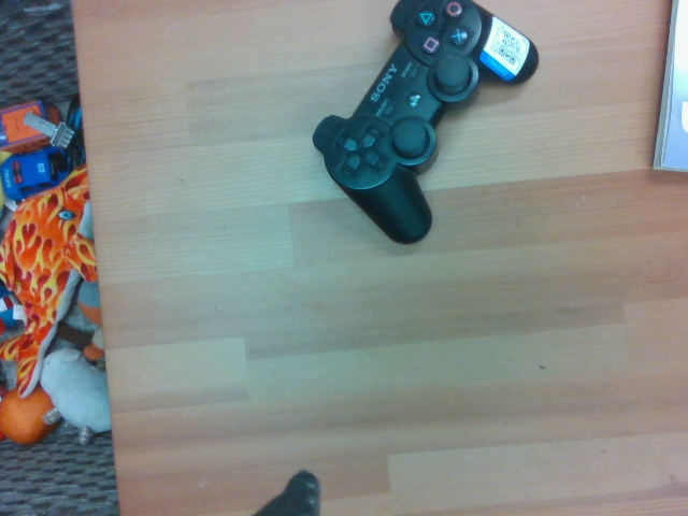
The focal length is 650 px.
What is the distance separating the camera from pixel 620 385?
43.2 centimetres

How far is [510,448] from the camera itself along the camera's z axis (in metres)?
0.434

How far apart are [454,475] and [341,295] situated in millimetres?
141

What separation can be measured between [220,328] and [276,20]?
0.689 feet

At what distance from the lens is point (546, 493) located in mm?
433

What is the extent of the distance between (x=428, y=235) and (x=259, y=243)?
0.114 m

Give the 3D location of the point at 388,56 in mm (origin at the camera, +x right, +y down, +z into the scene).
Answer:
(29, -130, 434)

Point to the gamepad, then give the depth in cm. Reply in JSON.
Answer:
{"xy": [420, 106], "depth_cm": 39.2}

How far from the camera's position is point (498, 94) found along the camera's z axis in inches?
16.91

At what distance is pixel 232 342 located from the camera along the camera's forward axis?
0.440 m

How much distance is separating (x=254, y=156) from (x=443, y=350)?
18.2 centimetres

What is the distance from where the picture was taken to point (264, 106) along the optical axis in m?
0.439

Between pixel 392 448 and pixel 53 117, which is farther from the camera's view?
pixel 53 117

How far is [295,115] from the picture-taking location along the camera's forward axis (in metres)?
0.439

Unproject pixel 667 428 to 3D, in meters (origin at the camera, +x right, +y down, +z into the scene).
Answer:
(0.211, 0.116, 0.432)

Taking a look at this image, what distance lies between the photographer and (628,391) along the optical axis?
43.2 centimetres

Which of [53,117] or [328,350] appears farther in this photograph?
[53,117]

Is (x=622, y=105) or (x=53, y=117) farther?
(x=53, y=117)
